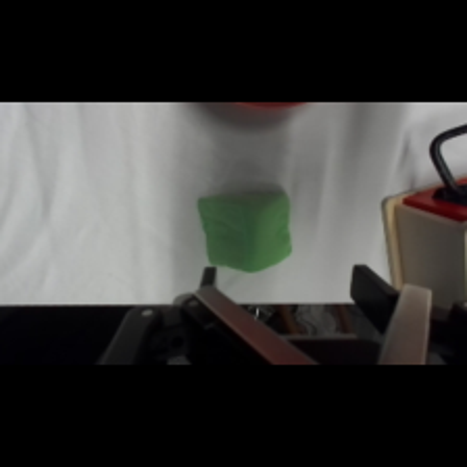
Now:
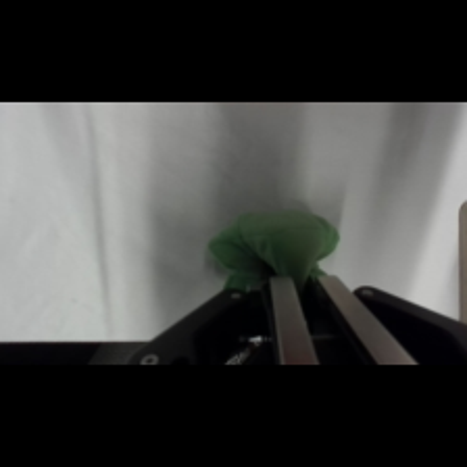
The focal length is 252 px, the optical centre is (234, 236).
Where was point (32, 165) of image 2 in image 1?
[84, 183]
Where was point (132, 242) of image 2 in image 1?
[149, 232]
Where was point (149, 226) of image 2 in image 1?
[160, 220]
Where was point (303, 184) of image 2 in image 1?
[265, 189]
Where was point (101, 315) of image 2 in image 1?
[129, 283]
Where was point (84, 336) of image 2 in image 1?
[118, 298]
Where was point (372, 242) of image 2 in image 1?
[317, 229]
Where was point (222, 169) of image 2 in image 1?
[208, 181]
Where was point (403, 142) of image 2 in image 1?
[333, 159]
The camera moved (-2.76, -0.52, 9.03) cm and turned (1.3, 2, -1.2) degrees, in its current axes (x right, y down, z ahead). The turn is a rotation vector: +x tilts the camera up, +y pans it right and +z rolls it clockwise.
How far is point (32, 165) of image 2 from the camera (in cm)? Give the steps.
Match in image 1: (84, 183)
Lens distortion: small
With the camera's turn undone = (84, 183) rotated by (-1.3, -2, 1.2) degrees = (74, 185)
Disparity in x = 74 − 32 = 42 px
Pixels from centre = 74 − 234 = -160 px
Depth = (focal length × move right − pixels from centre × move ahead) / disparity = (252 × (-2.76) − (-160) × 9.03) / 42 = (-695.52 − (-1444.8)) / 42 = 749.28 / 42 = 17.8 cm
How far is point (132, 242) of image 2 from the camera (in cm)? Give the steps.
Match in image 1: (149, 232)
Lens distortion: small
With the camera's turn undone = (149, 232) rotated by (-1.3, -2, 1.2) degrees = (139, 236)
Disparity in x = 139 − 132 = 7 px, too small to triangulate
Depth by eye ≈ 19.9 cm
